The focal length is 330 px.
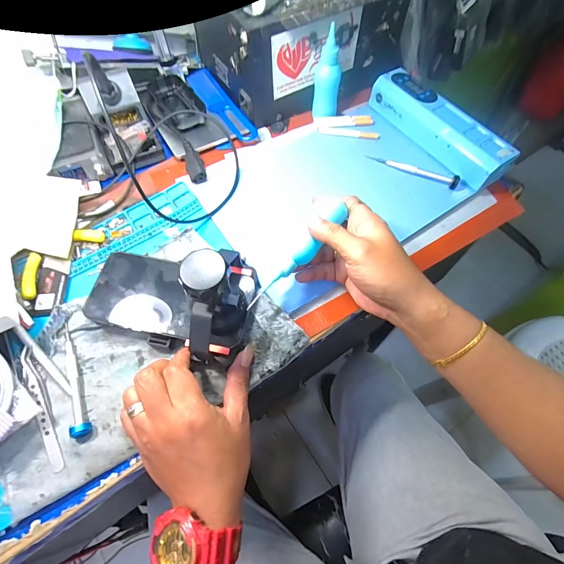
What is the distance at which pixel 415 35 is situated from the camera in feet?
1.949

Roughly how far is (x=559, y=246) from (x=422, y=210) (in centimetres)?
109.4

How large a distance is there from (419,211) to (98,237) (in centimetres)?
38.9

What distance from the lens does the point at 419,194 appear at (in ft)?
1.385

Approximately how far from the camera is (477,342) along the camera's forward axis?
0.293 m

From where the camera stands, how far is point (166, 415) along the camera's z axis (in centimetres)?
27.2

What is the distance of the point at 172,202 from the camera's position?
418mm

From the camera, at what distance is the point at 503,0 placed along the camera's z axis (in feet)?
2.325

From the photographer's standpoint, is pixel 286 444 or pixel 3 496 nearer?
pixel 3 496

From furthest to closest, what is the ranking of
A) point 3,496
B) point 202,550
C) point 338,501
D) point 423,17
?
1. point 423,17
2. point 338,501
3. point 3,496
4. point 202,550

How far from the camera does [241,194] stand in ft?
1.396

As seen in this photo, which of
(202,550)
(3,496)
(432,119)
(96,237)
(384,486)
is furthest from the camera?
(384,486)

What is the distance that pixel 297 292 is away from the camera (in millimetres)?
361

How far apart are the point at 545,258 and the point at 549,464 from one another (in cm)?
124.9

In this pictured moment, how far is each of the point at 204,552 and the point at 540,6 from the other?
122.3 cm

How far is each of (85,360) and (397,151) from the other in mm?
457

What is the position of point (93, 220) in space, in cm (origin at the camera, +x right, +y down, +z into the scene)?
(-23.4, -7.6, 41.3)

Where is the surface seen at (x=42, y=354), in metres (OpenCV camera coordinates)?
(-0.238, 0.072, 0.331)

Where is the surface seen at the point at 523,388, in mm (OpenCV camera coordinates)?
(209, 92, 287)

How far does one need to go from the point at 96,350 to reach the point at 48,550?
0.321 meters

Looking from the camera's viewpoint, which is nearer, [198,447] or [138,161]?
[198,447]

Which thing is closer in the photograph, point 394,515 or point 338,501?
point 394,515

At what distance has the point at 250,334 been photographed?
34.4 centimetres
